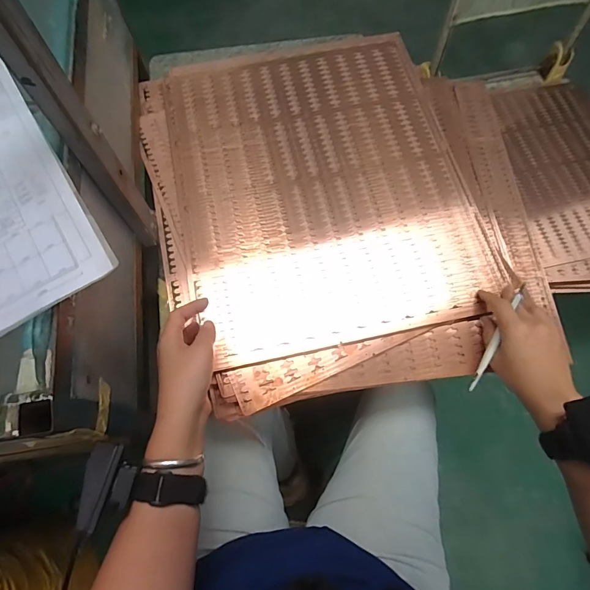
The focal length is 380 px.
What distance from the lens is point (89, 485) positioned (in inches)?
12.04

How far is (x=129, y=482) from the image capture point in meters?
0.312

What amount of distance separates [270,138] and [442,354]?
402 mm

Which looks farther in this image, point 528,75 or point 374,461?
point 528,75

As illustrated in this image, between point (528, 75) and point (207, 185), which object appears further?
point (528, 75)

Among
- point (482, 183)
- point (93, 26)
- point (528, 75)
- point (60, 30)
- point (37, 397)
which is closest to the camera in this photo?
point (37, 397)

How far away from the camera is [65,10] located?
0.411 metres

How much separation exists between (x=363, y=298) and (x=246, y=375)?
0.177 m

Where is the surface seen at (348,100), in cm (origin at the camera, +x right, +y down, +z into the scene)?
(8.6, -31.1, 60.6)

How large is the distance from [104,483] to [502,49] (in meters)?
1.633

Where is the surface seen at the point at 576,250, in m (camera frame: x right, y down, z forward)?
(0.616, -0.099, 0.829)

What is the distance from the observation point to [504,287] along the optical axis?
500 mm

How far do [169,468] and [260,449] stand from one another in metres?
0.241

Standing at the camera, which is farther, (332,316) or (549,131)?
(549,131)

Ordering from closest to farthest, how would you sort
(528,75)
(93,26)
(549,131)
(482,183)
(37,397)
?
1. (37,397)
2. (93,26)
3. (482,183)
4. (549,131)
5. (528,75)

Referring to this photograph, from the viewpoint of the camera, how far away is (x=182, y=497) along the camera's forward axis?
0.322 m

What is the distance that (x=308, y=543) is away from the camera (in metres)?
0.414

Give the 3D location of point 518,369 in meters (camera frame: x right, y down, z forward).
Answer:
(0.239, 0.080, 0.406)

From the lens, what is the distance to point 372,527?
0.473 m

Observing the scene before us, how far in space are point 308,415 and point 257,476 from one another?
1.436ft

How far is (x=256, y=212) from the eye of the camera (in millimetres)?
539

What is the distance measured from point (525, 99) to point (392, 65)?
57.8 centimetres

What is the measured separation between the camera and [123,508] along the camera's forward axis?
0.306 metres
